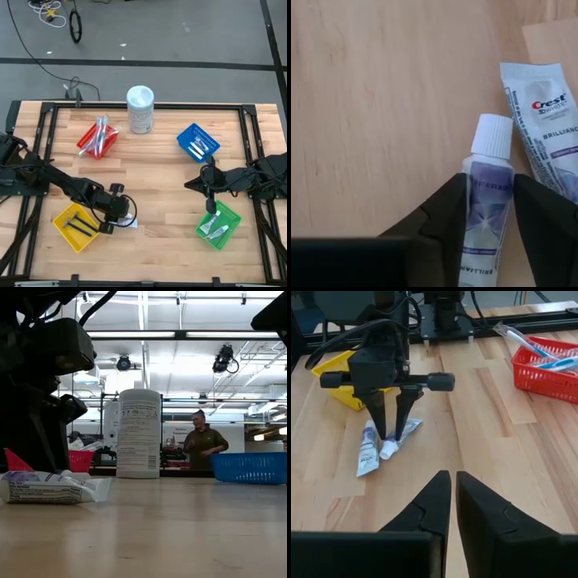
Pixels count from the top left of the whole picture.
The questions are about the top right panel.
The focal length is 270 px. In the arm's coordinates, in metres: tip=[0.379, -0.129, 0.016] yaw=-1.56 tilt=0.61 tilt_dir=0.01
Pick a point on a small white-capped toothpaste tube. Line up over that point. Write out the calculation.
Small white-capped toothpaste tube: at (486, 201)
Where the gripper would land: (492, 188)
Offset right in the image: about -0.003 m
Offset up in the image: about -0.006 m
Image right, in the arm's axes = (cos(yaw), sin(yaw)) = (cos(-1.56), sin(-1.56)) = (0.011, -1.000)
Image up, in the arm's axes = (-sin(yaw), cos(yaw)) = (1.000, 0.011)
Move = offset right * image right + offset up * image up = -0.003 * (0.011, -1.000) + (-0.006) * (1.000, 0.011) = (-0.006, 0.003) m
New position = tip + move = (0.379, -0.129) + (-0.006, 0.003) = (0.373, -0.126) m
Distance to move = sqrt((-0.006)^2 + 0.003^2) = 0.007 m
Lined up to begin with (within 0.02 m)? 0.007 < 0.02, so yes
